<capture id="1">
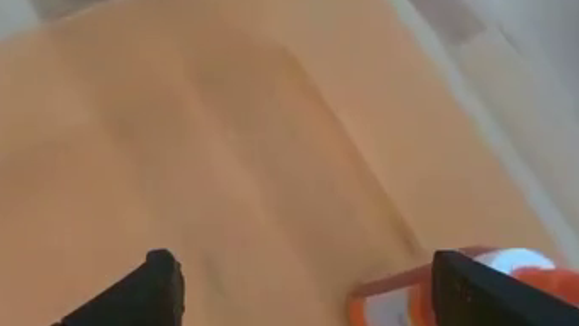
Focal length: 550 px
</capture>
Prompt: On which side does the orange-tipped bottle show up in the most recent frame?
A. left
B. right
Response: B. right

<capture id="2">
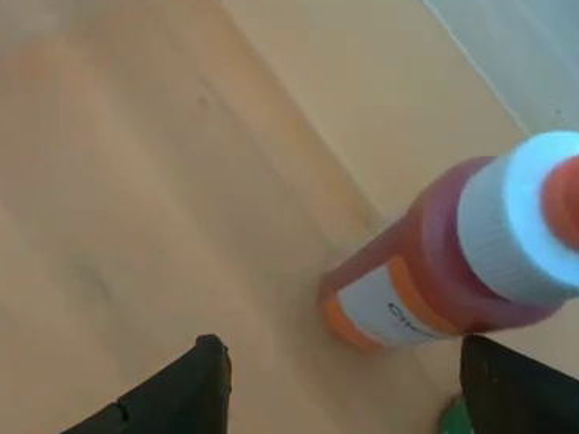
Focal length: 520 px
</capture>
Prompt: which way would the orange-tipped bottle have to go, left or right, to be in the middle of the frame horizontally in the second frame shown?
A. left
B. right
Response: A. left

